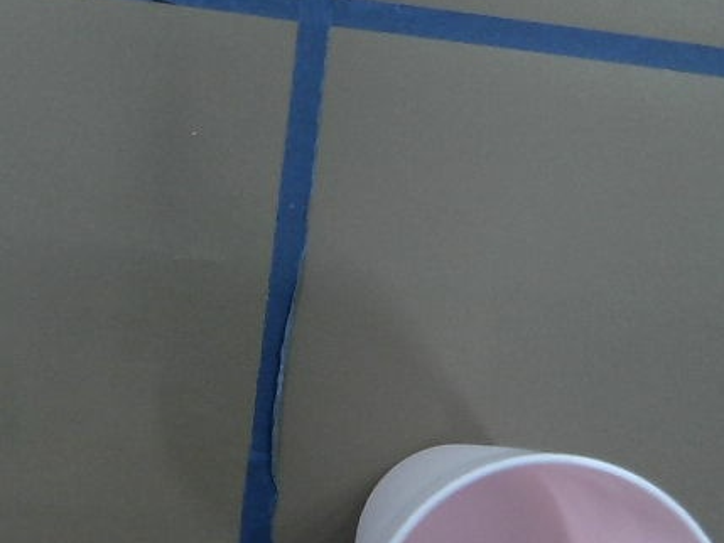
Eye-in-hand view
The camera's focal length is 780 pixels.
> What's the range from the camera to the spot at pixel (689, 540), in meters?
approximately 0.189 m
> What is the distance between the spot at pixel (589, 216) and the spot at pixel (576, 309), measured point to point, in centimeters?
approximately 2.9 cm
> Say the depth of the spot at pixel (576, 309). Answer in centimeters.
approximately 24.3 cm
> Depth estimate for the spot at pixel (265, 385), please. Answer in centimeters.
approximately 23.0 cm
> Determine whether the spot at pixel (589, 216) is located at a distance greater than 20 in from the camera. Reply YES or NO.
NO
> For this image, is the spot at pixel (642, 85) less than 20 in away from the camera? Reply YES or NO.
YES
